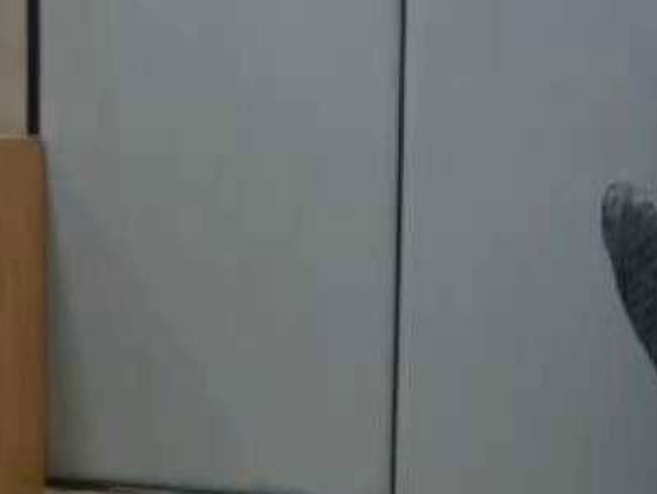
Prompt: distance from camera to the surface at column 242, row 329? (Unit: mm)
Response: About 1231 mm

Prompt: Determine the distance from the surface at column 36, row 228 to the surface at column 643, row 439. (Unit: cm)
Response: About 92.1 cm

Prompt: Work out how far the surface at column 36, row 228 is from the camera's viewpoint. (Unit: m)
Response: About 1.179 m

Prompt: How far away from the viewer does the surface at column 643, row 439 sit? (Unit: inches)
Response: About 48.2 in

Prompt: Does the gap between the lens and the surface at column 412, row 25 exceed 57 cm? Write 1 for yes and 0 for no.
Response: 1

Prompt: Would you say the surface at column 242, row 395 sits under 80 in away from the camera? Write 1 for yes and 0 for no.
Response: 1

